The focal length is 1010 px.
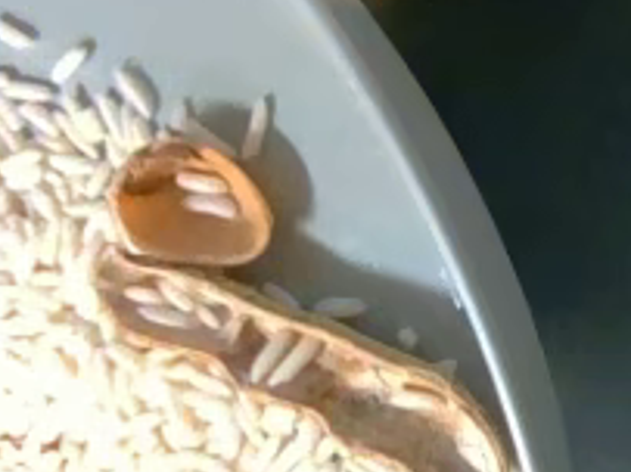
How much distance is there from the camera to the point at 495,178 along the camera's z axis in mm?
221

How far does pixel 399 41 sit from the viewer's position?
8.91 inches

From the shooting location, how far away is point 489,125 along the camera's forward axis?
22.0cm

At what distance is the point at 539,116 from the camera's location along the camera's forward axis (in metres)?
0.214

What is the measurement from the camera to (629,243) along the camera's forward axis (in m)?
0.210

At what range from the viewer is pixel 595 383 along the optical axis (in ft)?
0.717

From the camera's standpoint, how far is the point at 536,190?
0.217m
